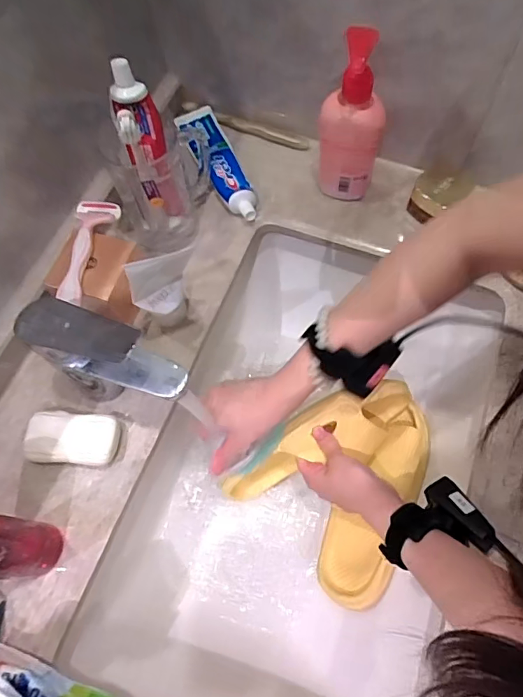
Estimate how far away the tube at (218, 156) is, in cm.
58.4
